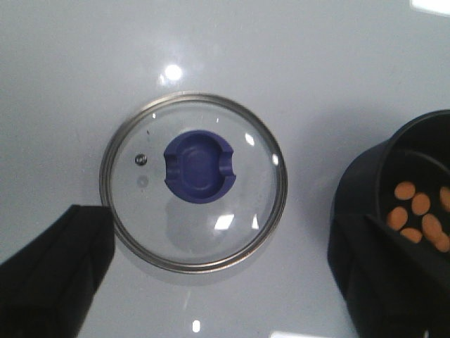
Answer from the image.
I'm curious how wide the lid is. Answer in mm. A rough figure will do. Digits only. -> 172
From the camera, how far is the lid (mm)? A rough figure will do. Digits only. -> 276
